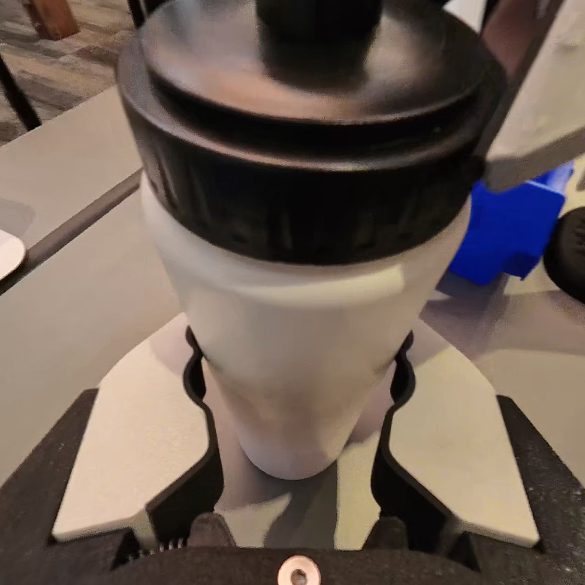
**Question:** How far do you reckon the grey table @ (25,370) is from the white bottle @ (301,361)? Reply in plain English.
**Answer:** Around 259 millimeters, point to point.

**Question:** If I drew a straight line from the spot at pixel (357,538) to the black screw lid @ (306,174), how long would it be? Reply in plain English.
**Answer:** Looks like 209 millimeters.

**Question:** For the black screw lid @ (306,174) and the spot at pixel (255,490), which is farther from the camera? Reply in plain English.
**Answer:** The spot at pixel (255,490) is the farther one.

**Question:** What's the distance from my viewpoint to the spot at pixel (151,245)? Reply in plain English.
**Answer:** The spot at pixel (151,245) sits about 326 millimeters away.

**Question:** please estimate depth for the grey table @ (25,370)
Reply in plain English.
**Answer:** 245 millimeters, roughly.

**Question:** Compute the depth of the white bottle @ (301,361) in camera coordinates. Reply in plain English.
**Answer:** Roughly 76 millimeters.

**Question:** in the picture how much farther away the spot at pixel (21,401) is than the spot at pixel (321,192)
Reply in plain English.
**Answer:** Looks like 185 millimeters.

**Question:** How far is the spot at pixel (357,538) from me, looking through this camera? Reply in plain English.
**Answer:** 180 millimeters from the camera.

